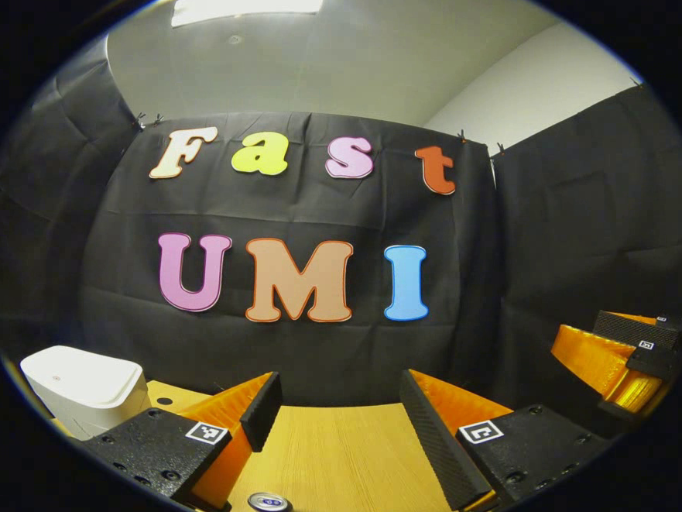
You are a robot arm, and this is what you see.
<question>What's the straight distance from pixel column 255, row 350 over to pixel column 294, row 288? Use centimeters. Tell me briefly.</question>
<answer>Straight-line distance, pixel column 255, row 350 to pixel column 294, row 288: 27.7 cm.</answer>
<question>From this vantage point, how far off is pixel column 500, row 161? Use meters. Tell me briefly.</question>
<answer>Pixel column 500, row 161 appears at a camera distance of 0.831 m.</answer>
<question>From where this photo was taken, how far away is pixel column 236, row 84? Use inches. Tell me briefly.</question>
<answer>The distance between the lens and pixel column 236, row 84 is 56.9 in.</answer>
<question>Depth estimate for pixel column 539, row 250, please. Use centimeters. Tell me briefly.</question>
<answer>In this image, the depth of pixel column 539, row 250 is roughly 62.8 cm.</answer>
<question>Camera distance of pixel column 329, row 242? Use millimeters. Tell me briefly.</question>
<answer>From the lens, pixel column 329, row 242 is about 792 mm away.</answer>
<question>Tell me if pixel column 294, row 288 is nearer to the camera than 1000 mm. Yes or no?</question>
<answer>yes</answer>
